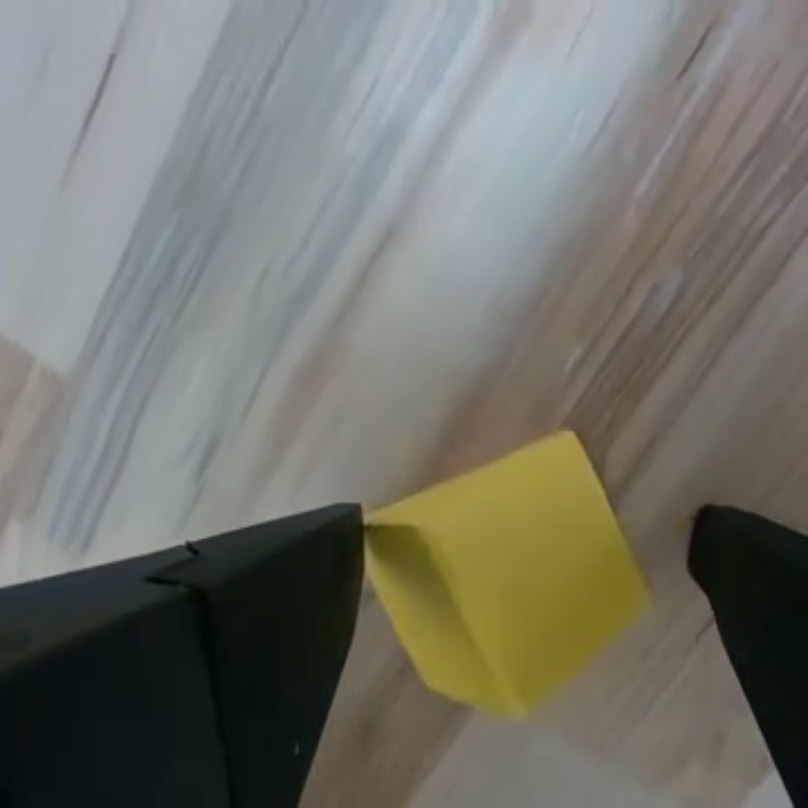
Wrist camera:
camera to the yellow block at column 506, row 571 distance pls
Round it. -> About 11 cm.
